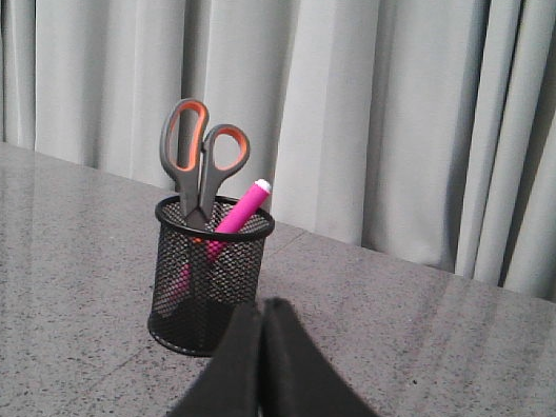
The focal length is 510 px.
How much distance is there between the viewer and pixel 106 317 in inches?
15.75

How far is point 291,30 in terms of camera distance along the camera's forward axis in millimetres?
669

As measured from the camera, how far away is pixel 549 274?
609 mm

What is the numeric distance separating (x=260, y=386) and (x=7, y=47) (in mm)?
907

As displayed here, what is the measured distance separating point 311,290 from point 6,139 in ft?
2.145

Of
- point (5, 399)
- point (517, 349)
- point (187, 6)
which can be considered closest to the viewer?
point (5, 399)

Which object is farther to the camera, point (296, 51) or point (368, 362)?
point (296, 51)

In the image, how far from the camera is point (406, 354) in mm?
423

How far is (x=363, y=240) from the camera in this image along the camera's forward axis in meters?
0.690

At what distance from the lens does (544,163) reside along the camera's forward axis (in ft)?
1.900

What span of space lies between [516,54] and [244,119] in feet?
1.093

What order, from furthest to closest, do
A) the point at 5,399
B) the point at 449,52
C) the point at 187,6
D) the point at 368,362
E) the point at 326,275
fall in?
1. the point at 187,6
2. the point at 449,52
3. the point at 326,275
4. the point at 368,362
5. the point at 5,399

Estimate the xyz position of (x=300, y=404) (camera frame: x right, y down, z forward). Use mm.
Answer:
(3, 28, 73)

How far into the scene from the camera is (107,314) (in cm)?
40.5

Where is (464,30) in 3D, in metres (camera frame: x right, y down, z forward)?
(0.210, -0.201, 0.586)

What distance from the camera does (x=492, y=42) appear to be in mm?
569

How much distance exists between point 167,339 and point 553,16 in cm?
50.2

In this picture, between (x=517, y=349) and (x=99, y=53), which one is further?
(x=99, y=53)

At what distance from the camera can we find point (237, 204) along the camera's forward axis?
1.330 feet

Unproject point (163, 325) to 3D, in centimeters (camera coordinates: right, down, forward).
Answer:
(-8.3, 8.5, 37.3)

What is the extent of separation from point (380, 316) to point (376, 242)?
0.730 feet

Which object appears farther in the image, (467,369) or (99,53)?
(99,53)

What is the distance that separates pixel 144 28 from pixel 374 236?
0.418 m
